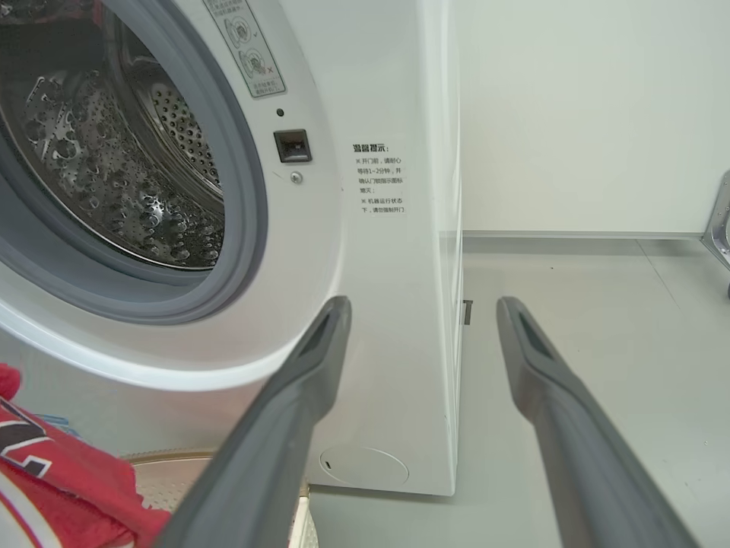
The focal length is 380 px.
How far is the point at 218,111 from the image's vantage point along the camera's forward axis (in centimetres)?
25.4

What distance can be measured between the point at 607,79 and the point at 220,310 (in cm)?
77.9

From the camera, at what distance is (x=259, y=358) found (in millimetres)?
382

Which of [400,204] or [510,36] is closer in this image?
[400,204]

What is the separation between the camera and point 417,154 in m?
0.225

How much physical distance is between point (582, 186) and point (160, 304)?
2.681ft

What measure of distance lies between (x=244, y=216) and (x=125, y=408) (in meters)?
0.329

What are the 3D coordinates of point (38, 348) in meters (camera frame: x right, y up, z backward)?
(-0.350, -0.080, -0.426)

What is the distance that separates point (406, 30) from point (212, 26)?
11.5 centimetres

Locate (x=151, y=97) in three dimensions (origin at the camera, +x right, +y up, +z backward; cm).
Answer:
(-35.0, 29.0, -67.3)

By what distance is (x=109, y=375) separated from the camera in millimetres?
429

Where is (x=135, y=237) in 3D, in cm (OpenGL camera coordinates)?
(-34.3, 5.5, -60.4)

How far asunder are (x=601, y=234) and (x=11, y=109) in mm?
1008

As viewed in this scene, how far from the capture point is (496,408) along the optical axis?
57.1 cm

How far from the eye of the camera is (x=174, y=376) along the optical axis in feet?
1.375

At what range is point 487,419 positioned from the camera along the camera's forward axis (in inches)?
21.92

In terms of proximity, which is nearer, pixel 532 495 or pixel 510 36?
pixel 532 495

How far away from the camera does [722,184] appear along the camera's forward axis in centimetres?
70.3

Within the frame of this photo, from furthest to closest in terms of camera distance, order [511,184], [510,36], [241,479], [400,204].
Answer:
[511,184], [510,36], [400,204], [241,479]

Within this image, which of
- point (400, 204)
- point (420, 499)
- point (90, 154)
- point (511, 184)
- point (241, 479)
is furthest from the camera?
point (511, 184)

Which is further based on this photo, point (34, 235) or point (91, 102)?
point (91, 102)

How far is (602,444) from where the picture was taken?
0.194 ft

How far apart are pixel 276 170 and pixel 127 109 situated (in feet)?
1.784
